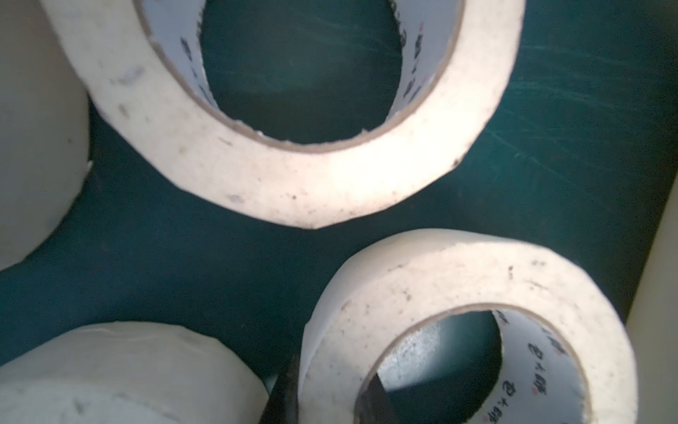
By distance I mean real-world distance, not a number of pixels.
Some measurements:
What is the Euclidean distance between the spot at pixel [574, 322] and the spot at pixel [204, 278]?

Roughly 130mm

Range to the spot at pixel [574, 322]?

Roughly 77mm

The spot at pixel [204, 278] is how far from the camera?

Roughly 92mm

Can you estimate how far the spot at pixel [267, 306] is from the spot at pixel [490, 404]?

Roughly 108mm

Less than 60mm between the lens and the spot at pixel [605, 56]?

No

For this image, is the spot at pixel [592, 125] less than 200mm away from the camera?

Yes

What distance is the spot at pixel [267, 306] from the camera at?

Roughly 96mm

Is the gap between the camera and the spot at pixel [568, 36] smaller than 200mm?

Yes

